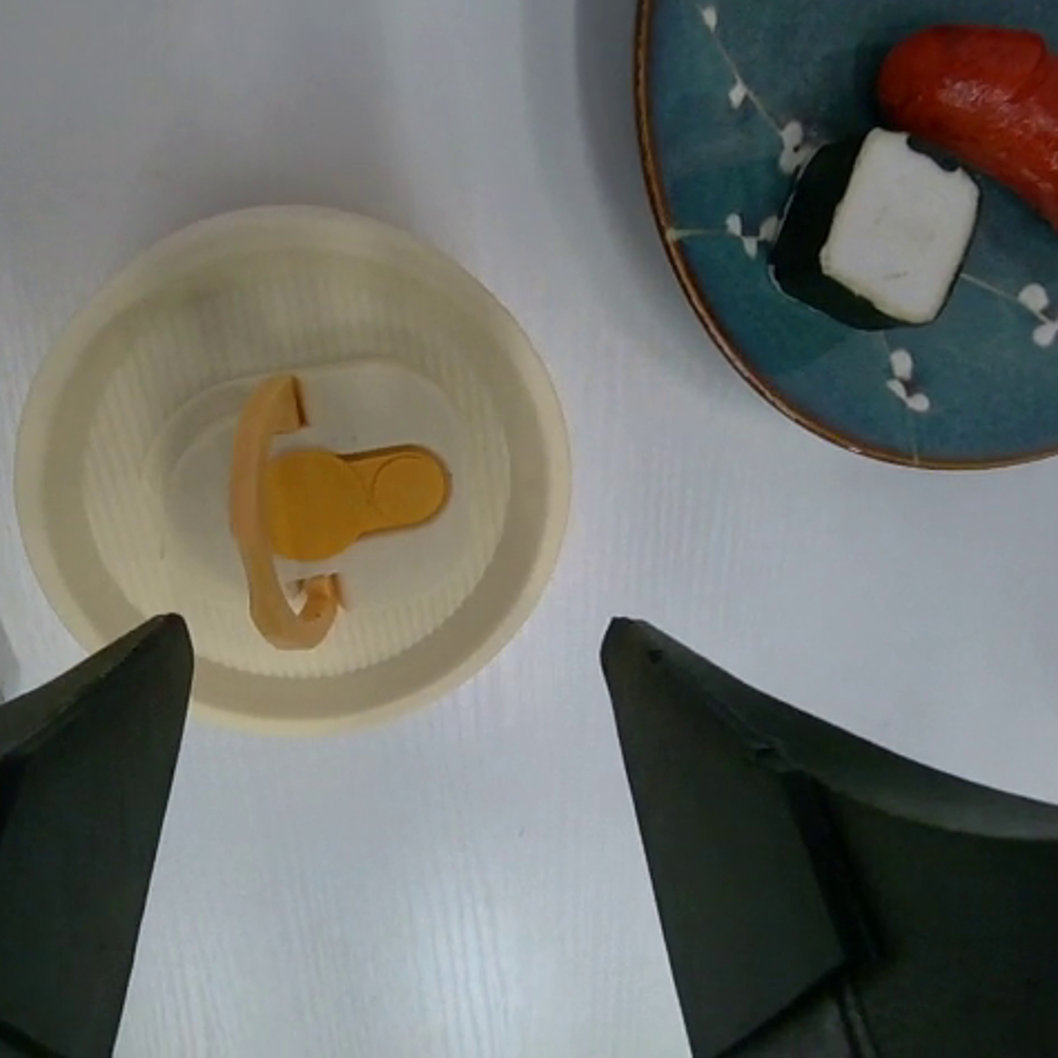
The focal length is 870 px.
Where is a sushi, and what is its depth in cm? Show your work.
Position in the image: (880, 217)
Endpoints: (794, 195), (960, 264)
Apparent span = √((960 - 794)² + (264 - 195)²) = 180 px
True span ≈ 4.5 cm
Depth = focal length · true span / apparent span = 870 · 4.5 / 180 = 21.8 cm
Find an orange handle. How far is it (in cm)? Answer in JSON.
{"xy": [270, 413], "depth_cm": 17.4}
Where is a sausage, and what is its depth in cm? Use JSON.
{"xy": [1027, 116], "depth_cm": 20.8}
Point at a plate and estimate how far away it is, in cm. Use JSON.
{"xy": [751, 76], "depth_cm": 21.6}
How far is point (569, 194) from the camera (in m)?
0.232
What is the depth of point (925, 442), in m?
0.240
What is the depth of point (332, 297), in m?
0.176
